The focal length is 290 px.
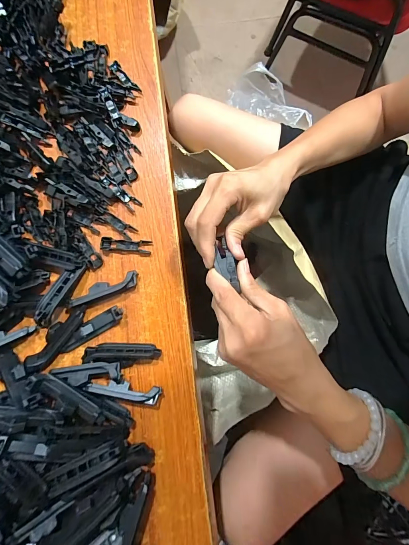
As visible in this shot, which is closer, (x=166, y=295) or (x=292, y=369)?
(x=292, y=369)

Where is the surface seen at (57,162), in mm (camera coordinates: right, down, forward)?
(-168, -131, 322)

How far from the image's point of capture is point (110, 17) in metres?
0.330

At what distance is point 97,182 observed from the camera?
1.051 ft

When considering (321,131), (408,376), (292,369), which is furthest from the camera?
(408,376)

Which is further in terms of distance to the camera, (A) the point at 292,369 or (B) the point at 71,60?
(B) the point at 71,60

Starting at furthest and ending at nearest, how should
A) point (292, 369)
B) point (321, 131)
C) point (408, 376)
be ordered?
1. point (408, 376)
2. point (321, 131)
3. point (292, 369)

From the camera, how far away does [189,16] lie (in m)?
0.916

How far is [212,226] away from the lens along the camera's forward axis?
0.242 meters

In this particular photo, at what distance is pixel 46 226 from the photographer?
1.054ft

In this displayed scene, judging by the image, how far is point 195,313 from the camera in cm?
75.5

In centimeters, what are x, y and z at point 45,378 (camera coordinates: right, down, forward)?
(-14.6, 8.9, 30.3)

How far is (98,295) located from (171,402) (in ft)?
0.419

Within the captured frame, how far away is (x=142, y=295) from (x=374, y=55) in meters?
0.878

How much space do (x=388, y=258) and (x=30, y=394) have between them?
0.396m

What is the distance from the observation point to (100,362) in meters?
0.311

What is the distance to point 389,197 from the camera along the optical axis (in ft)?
1.106

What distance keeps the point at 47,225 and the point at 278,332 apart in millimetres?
263

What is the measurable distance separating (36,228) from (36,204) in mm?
30

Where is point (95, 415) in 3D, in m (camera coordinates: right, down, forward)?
(-0.096, 0.120, 0.299)

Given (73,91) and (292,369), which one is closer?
(292,369)

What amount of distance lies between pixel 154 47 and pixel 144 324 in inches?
13.48

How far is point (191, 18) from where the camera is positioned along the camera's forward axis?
920mm
